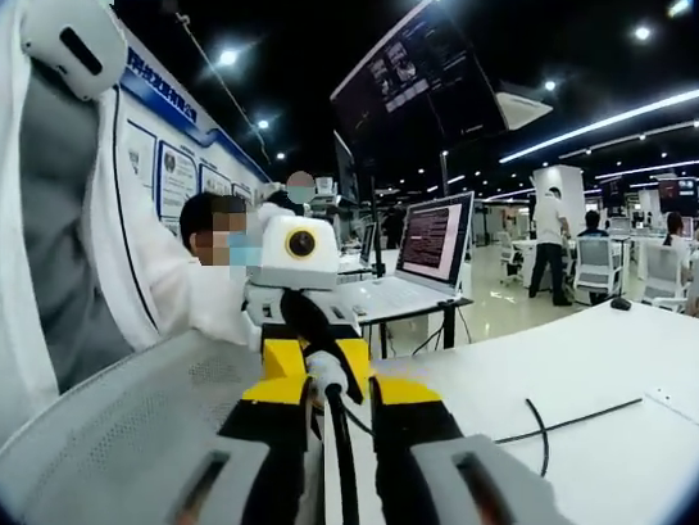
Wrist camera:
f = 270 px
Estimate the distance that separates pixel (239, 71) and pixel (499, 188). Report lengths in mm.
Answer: 5070 millimetres
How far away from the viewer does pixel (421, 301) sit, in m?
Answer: 0.591 metres
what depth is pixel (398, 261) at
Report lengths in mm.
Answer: 878 millimetres
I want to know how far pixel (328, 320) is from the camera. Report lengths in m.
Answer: 0.201 metres
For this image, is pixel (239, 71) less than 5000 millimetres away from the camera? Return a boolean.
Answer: true
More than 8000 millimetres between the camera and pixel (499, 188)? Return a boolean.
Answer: false
